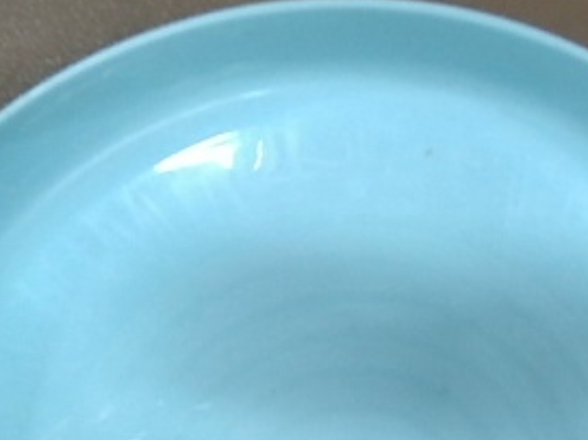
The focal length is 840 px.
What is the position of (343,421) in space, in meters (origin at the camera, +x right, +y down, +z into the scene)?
(0.009, 0.037, 0.151)

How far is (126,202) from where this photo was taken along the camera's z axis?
0.486 feet

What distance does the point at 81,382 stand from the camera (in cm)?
15.2

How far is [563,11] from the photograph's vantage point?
152 mm

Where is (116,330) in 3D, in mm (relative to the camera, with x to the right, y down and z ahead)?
(-31, 20, 152)

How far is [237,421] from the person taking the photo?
152mm

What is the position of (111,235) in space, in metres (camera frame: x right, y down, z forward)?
(-0.031, 0.003, 0.149)

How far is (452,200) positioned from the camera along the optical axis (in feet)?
0.481

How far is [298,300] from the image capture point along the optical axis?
0.150 m

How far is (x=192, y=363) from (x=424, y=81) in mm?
64

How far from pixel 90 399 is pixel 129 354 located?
11 millimetres

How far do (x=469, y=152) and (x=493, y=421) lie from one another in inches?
1.94

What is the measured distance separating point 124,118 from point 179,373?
0.045 m

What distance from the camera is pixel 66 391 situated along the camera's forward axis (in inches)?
6.01

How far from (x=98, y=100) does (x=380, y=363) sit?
0.065 m

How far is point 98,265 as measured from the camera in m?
0.150

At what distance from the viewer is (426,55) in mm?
140

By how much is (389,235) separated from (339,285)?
1.3 cm
